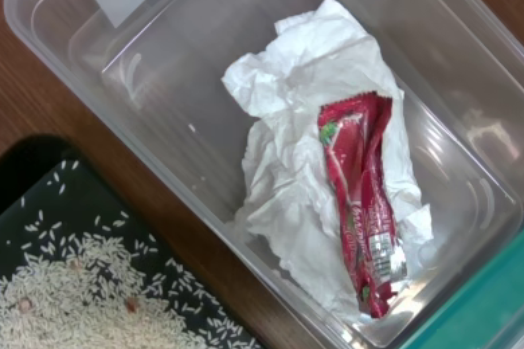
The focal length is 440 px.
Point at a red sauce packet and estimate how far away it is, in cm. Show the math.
Pixel: (355, 117)
Endpoints: (354, 97), (371, 316)
Size in pixels = √((371 − 354)² + (316 − 97)²) = 220 px
Actual size ≈ 13.7 cm
Depth = focal length × actual size ÷ size in pixels = 440 × 13.7 ÷ 220 = 27.4 cm
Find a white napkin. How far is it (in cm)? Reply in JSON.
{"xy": [319, 65], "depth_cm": 29.1}
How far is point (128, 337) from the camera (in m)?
0.312
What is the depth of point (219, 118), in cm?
32.1
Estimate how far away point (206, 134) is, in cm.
32.0
